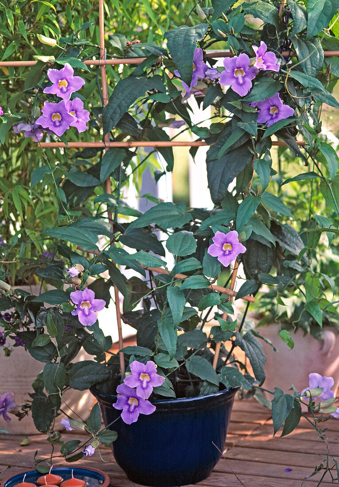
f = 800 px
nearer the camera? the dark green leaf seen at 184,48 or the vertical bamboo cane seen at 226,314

The dark green leaf, by the look of it.

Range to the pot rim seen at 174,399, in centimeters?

About 192.7 centimeters from the camera.

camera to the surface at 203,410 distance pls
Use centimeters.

194.3 centimeters or so.

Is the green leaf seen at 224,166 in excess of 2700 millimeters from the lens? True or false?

False.

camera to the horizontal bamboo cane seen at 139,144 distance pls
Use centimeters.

About 193.9 centimeters from the camera.

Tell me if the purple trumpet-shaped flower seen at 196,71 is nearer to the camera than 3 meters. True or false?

True.

